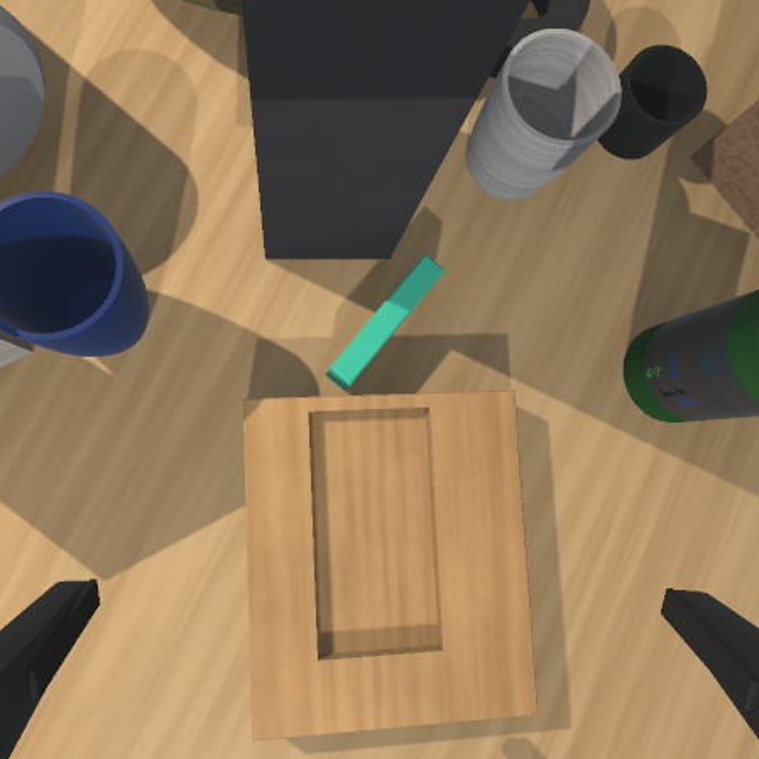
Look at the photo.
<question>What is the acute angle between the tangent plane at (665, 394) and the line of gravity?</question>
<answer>Approximately 0°.</answer>
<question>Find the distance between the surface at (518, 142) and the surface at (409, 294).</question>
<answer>Approximately 68mm.</answer>
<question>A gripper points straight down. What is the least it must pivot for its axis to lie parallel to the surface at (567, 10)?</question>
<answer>Approximately 90°.</answer>
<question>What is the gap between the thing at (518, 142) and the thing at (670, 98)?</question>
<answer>Approximately 22mm.</answer>
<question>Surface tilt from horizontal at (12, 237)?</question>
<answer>Approximately 89°.</answer>
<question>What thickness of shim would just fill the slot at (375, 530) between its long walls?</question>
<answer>Approximately 47mm.</answer>
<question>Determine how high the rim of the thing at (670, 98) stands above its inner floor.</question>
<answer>Approximately 24mm.</answer>
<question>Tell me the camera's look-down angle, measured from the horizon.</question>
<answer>Approximately 77°.</answer>
